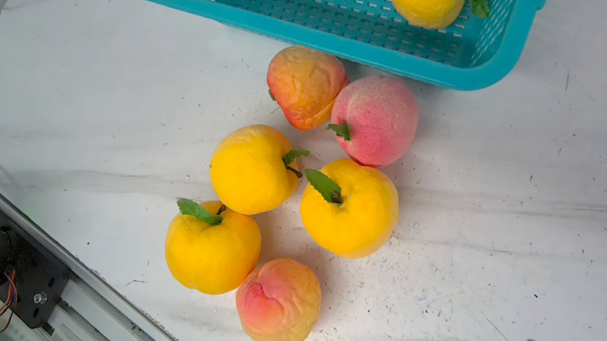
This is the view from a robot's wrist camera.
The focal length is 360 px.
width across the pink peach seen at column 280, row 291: 2.6 inches
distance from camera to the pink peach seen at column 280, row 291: 10.8 inches
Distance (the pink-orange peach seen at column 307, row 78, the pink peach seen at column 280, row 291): 6.5 inches
